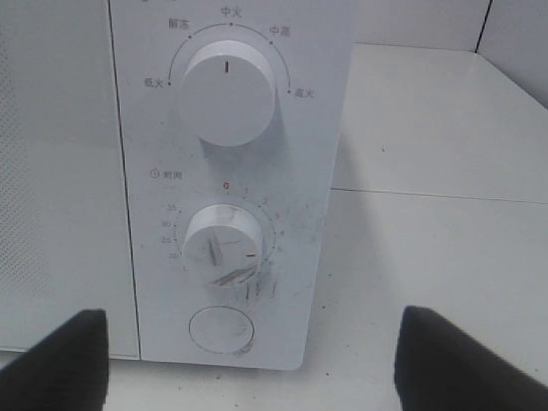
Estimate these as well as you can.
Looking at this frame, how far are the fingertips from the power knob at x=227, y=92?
about 103 millimetres
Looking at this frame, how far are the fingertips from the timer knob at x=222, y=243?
about 108 millimetres
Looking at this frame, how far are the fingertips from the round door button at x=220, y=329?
about 162 millimetres
